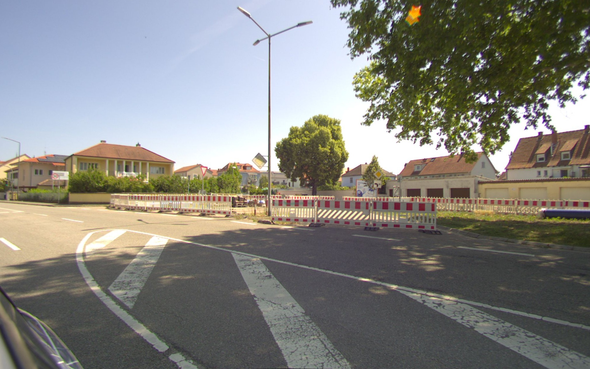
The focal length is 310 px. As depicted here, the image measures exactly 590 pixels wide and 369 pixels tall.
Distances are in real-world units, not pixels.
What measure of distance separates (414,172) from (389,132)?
6134 cm

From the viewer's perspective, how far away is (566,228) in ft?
33.6

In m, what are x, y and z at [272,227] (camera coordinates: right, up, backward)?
(-0.69, -1.63, -11.67)

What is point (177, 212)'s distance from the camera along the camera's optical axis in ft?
64.7

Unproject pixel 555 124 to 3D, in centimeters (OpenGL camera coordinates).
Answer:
(1115, 241, -1289)

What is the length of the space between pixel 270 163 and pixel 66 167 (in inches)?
2061

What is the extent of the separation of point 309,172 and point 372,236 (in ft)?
118

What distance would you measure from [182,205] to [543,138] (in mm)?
58429

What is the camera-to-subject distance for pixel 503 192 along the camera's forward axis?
101ft

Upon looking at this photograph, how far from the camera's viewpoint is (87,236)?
384 inches

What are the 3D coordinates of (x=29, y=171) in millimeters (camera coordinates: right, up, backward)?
(-47589, 2140, -55831)

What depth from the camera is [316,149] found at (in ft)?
135

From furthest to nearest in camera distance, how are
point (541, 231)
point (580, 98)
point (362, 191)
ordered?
point (362, 191)
point (580, 98)
point (541, 231)

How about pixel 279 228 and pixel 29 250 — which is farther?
pixel 279 228

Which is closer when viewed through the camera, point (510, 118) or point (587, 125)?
point (510, 118)

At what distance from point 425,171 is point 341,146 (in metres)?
33.7

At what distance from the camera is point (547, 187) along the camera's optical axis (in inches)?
1077

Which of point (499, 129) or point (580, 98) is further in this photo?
point (499, 129)

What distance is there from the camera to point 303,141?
42167 mm

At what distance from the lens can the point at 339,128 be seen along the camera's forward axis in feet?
149

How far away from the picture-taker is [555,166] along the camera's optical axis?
45.5 meters

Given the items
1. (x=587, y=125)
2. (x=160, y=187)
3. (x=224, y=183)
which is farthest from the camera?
(x=587, y=125)

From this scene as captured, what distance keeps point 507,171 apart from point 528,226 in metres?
49.0
